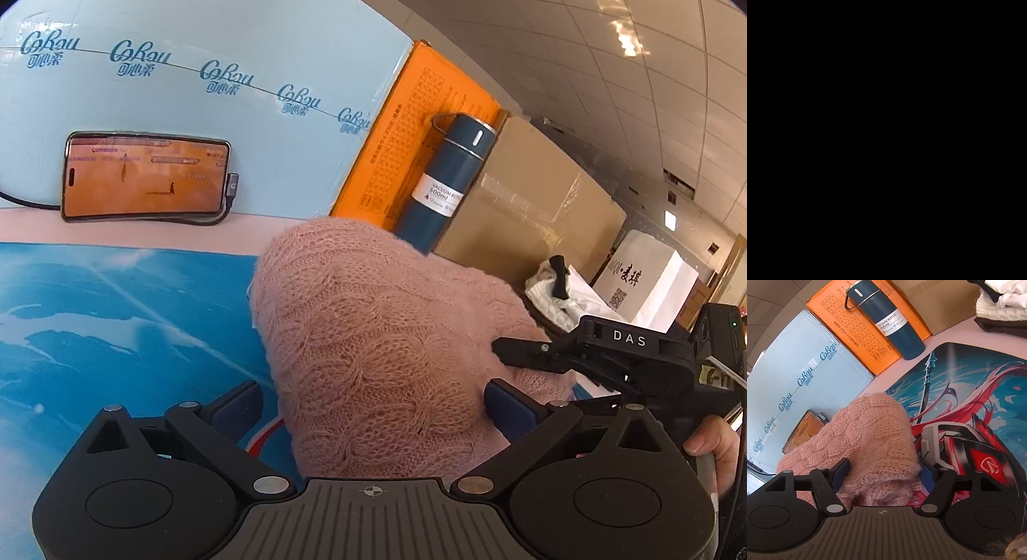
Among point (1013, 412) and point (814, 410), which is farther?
point (814, 410)

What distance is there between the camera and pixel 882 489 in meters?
0.11

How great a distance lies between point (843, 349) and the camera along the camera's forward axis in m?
0.37

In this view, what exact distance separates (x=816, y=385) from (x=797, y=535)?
0.40 meters

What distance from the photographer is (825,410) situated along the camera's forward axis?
41.6cm

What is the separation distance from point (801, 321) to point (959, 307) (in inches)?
15.64

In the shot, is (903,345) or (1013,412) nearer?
(1013,412)

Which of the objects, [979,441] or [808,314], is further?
[808,314]

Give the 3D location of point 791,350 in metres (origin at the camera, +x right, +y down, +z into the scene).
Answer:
(-0.237, -0.177, 0.323)

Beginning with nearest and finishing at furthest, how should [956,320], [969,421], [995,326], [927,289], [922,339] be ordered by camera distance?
1. [969,421]
2. [995,326]
3. [927,289]
4. [956,320]
5. [922,339]

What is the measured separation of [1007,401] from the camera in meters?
0.14

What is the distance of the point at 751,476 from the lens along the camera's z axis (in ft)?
1.34

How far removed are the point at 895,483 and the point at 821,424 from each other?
34.7cm

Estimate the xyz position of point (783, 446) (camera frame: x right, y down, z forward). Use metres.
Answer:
(-0.308, 0.076, 0.403)

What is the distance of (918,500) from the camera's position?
0.409 feet

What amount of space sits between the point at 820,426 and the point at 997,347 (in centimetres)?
43.2

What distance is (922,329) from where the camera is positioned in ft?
1.23

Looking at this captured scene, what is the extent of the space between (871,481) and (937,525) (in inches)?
2.60

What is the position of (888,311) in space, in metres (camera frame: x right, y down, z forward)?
(0.005, -0.231, 0.288)

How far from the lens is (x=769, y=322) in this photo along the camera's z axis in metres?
2.58

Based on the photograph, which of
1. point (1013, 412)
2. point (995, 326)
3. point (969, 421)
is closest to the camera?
point (1013, 412)

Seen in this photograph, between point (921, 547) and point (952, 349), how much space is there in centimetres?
31.6

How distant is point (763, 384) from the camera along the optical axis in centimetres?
32.3
